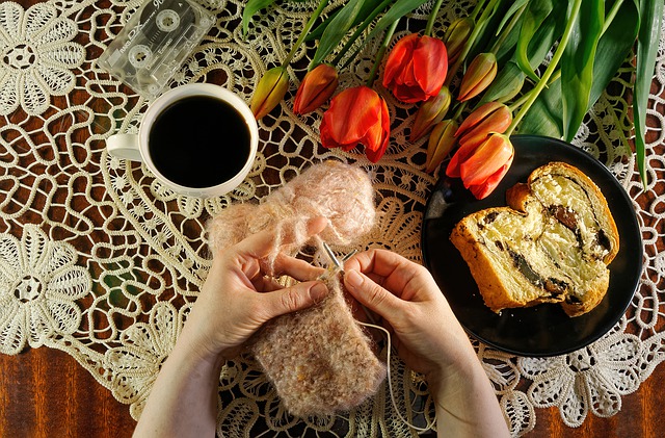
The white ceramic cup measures 93 mm across.
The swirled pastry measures 135 mm across.
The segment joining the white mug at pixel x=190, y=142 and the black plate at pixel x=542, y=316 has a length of 354 mm.
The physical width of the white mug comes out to 96 mm.
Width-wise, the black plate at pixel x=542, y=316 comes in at 204 mm.
